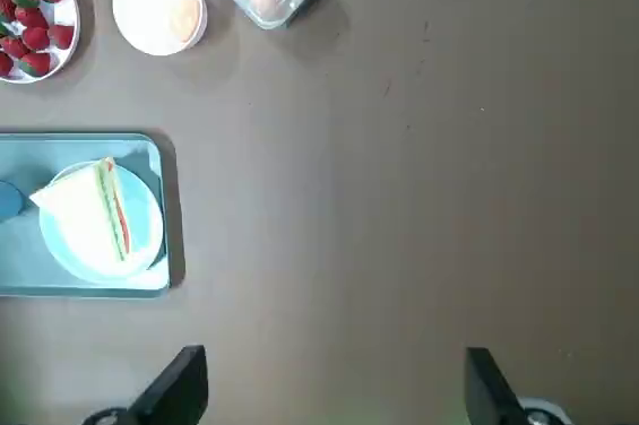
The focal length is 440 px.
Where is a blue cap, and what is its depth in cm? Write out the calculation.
Location: (11, 198)
Opposite edges: (11, 184), (11, 216)
Apparent size = 216 - 184 = 32 px
Real size ~ 4.7 cm
Distance = focal length * real size / apparent size = 440 * 4.7 / 32 = 64.6 cm
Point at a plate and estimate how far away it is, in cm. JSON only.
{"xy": [63, 11], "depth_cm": 59.8}
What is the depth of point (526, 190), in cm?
61.1
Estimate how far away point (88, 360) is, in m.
0.702
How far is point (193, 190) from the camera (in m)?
0.640
